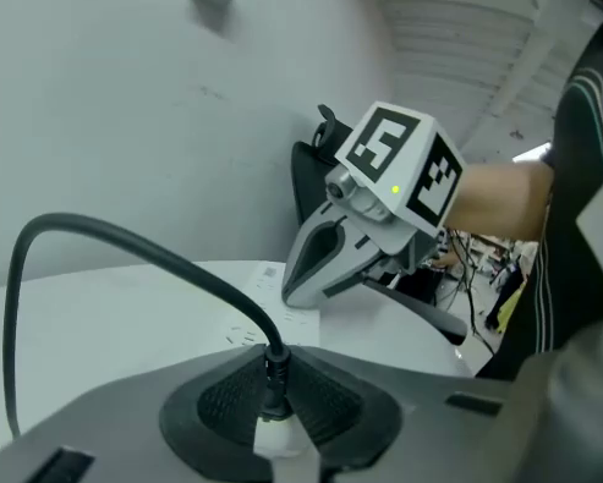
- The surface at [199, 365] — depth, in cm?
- 6.6 centimeters.
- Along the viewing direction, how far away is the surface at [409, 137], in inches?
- 3.9 inches.
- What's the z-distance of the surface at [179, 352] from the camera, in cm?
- 13.0 centimeters.
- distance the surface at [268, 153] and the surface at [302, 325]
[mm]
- 500 millimeters.
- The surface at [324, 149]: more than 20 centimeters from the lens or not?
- Yep.
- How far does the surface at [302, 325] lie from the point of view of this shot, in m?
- 0.169 meters.
